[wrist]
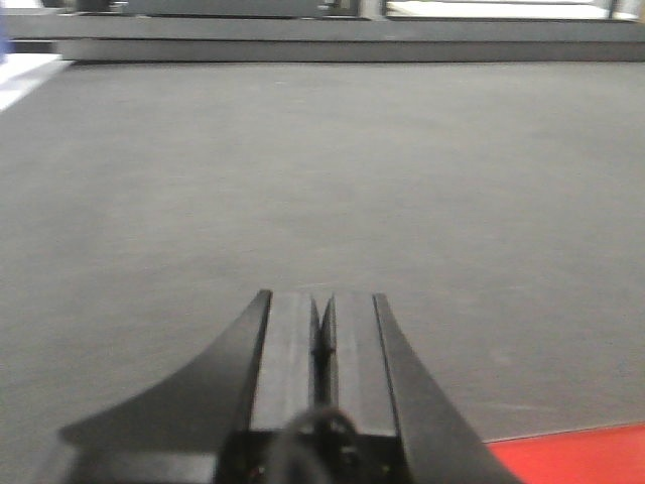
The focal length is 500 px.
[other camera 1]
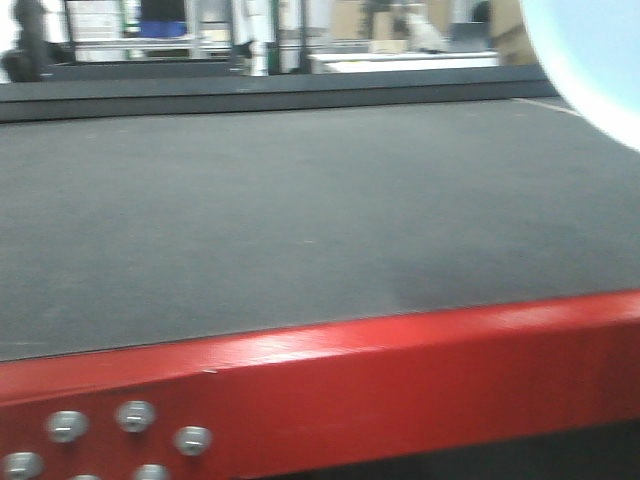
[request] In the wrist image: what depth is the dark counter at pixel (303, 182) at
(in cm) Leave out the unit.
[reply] 50.3
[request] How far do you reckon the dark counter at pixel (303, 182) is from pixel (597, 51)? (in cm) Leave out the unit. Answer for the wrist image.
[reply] 96.6
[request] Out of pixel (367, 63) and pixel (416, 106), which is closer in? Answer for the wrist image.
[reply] pixel (416, 106)
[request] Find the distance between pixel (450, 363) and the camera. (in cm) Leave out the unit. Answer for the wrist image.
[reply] 28.0
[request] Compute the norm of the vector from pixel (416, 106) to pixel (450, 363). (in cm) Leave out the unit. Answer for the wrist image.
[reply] 54.1
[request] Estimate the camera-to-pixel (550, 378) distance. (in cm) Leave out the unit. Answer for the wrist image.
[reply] 26.8
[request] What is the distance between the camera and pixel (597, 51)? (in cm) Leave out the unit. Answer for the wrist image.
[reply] 112.8
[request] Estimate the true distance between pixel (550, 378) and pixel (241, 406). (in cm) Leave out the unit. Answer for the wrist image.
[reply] 24.4
